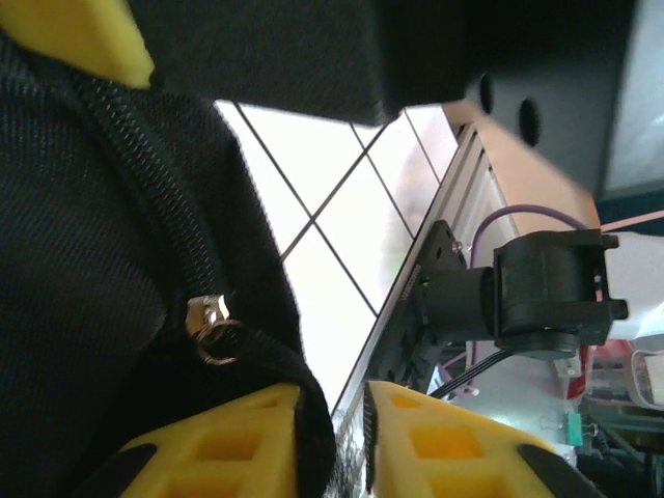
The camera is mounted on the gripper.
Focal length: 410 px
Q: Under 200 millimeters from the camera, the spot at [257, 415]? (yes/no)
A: yes
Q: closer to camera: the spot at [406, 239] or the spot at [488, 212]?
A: spot at [406, 239]
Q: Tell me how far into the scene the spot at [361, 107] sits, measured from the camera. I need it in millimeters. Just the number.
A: 58
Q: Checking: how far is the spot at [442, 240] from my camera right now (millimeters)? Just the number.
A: 421
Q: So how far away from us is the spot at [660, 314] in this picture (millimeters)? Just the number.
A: 249
